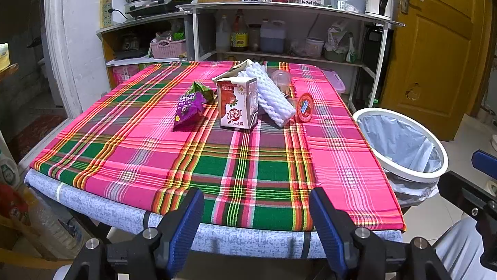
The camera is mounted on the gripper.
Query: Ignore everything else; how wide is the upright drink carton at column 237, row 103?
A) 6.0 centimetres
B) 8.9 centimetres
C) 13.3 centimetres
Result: A)
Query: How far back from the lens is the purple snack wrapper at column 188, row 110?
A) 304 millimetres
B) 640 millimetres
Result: A)
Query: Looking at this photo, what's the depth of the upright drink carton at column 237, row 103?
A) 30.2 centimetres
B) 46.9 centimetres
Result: A)
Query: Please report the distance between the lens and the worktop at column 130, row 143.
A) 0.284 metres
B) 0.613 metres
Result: A)
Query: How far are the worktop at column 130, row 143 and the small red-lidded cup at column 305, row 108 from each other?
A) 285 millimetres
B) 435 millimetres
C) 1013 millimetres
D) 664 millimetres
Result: A)
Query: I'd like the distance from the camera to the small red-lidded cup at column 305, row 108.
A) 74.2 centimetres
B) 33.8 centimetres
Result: B)
